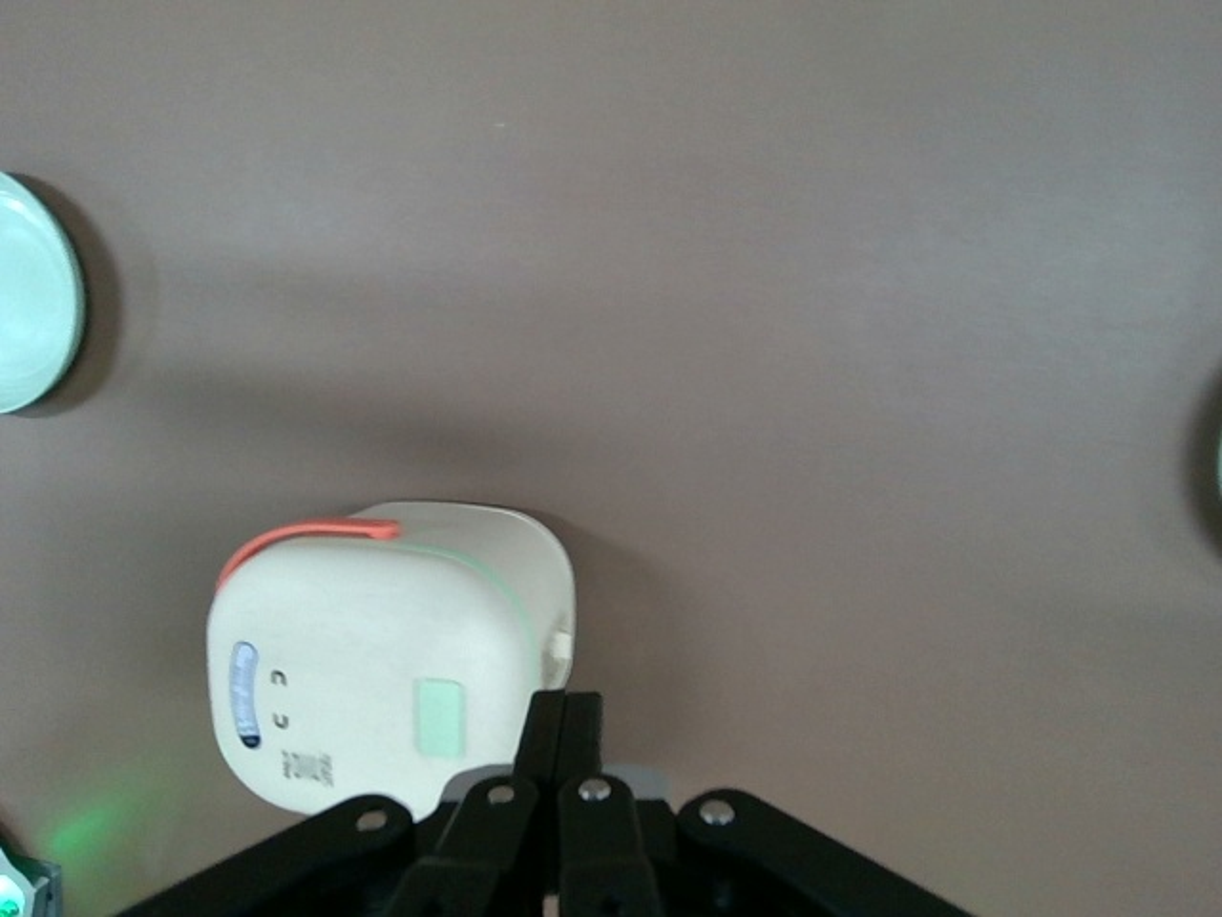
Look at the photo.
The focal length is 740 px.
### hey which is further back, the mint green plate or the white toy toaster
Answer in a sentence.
That would be the mint green plate.

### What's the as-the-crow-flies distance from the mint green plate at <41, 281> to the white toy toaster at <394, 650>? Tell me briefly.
0.450 m

